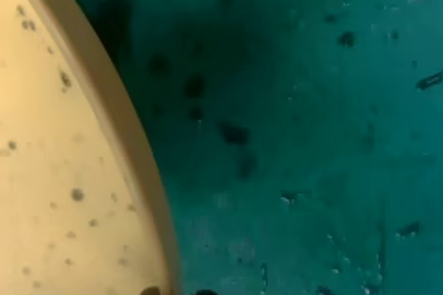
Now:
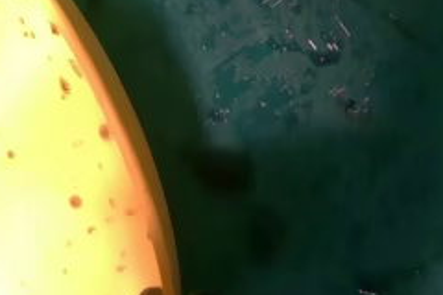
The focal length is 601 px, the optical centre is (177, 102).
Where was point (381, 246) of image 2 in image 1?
[295, 178]
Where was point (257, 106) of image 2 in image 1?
[258, 108]
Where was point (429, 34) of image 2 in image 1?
[333, 95]
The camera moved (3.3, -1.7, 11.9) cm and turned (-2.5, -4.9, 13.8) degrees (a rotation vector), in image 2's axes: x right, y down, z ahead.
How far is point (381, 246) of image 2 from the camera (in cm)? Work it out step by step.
Match in image 1: (295, 178)
Lens distortion: small
Without the rotation = (295, 178) rotated by (2.5, 4.9, -13.8) degrees = (360, 116)
Parallax in y = 116 - 246 = -130 px
Pixels from centre = 116 - 102 = 14 px
Depth = (focal length · move down - pixels from centre · move ahead) / parallax = (601 · (-1.7) - 14 · 11.9) / (-130) = (-1021.7 - 166.6) / (-130) = -1188.3 / (-130) = 9.1 cm
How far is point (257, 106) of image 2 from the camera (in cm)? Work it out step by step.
Match in image 1: (258, 108)
Lens distortion: small
Without the rotation = (258, 108) rotated by (2.5, 4.9, -13.8) degrees = (307, 56)
Parallax in x = 307 - 257 = 50 px
Pixels from centre = 307 - 177 = 130 px
Depth = (focal length · move right - pixels from centre · move ahead) / parallax = (601 · 3.3 - 130 · 11.9) / 50 = (1983.3 - 1547) / 50 = 436.3 / 50 = 8.7 cm
